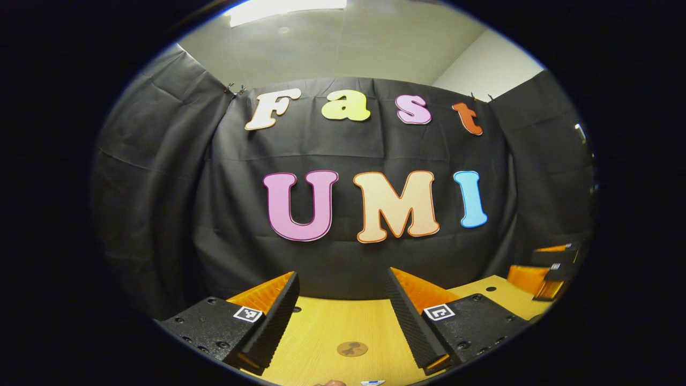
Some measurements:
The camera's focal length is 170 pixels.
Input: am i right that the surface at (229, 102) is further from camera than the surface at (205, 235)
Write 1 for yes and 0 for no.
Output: 1
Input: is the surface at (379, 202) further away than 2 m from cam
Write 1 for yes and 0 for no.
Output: 0
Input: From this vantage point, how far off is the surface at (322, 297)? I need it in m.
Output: From the look of it, the surface at (322, 297) is 0.607 m from the camera.
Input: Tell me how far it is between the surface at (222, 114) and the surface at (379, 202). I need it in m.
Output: The estimated distance from the surface at (379, 202) to the surface at (222, 114) is 1.035 m.
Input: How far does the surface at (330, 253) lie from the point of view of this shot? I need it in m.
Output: From the look of it, the surface at (330, 253) is 0.624 m from the camera.
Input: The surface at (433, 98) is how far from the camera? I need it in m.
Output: The distance between the camera and the surface at (433, 98) comes out to 0.760 m.
